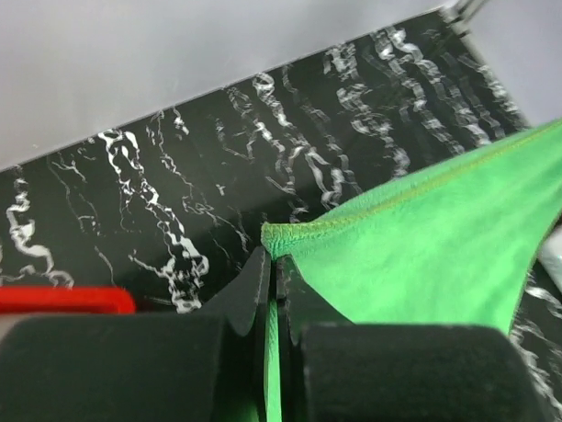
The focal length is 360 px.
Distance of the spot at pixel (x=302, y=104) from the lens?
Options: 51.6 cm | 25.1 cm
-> 51.6 cm
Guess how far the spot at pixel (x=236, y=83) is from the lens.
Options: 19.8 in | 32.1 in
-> 19.8 in
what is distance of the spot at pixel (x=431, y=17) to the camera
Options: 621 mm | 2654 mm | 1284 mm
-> 621 mm
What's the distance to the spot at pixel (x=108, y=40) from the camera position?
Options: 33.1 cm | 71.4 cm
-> 33.1 cm
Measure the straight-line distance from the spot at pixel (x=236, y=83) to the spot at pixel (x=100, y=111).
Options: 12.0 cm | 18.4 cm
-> 18.4 cm
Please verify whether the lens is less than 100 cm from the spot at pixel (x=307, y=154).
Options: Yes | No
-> Yes
